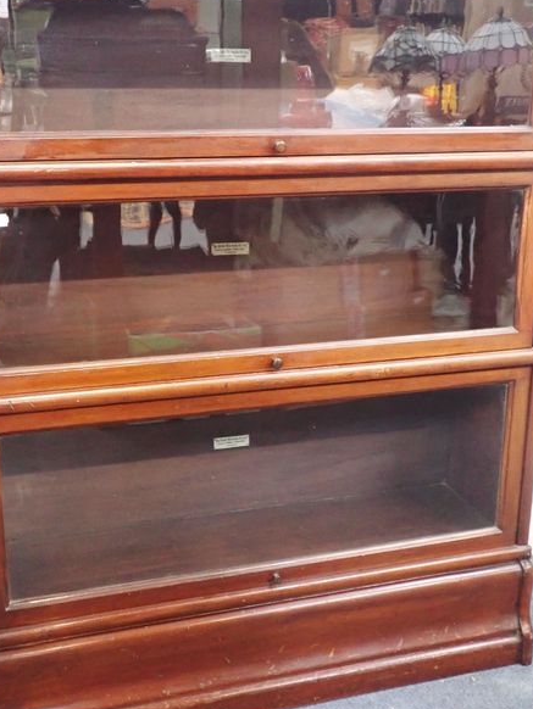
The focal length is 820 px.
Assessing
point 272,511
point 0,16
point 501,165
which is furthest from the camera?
point 272,511

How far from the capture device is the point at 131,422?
1439mm

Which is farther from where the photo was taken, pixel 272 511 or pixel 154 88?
pixel 272 511

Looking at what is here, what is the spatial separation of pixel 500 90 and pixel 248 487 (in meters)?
0.97

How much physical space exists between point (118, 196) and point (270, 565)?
76 centimetres

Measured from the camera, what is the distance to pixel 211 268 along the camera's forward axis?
1583mm

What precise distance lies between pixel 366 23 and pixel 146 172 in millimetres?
477

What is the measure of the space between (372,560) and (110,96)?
1008mm

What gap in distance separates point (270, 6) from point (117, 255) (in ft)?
1.66

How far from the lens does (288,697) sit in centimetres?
164

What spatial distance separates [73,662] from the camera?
1503 mm

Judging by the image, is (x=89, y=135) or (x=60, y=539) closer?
(x=89, y=135)

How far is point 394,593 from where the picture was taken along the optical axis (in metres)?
1.66

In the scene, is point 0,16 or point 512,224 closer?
point 0,16

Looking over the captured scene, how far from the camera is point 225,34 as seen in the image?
4.52ft

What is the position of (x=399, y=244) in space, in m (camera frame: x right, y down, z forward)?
(0.27, -0.22, 1.65)

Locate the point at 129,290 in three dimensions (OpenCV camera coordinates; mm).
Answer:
(-258, -121, 1551)

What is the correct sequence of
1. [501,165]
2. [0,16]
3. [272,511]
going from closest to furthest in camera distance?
[0,16] → [501,165] → [272,511]

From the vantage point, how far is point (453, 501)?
6.02ft

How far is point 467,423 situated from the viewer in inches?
70.2

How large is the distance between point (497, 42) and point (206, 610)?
46.1 inches

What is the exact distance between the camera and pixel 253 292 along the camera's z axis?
161 cm

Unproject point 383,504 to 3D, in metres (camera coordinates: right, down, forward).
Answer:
(0.26, 0.34, 1.85)
